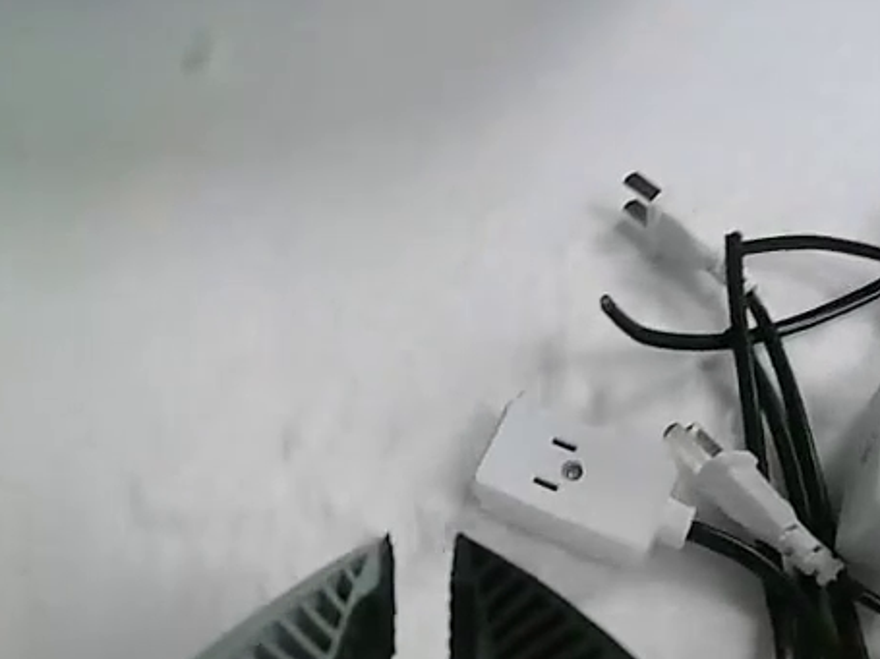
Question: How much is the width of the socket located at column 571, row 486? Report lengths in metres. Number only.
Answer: 0.033

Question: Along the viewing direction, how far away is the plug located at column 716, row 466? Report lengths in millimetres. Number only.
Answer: 222

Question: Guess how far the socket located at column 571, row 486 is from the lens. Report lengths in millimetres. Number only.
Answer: 228

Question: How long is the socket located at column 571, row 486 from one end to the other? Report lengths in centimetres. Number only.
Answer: 5.6

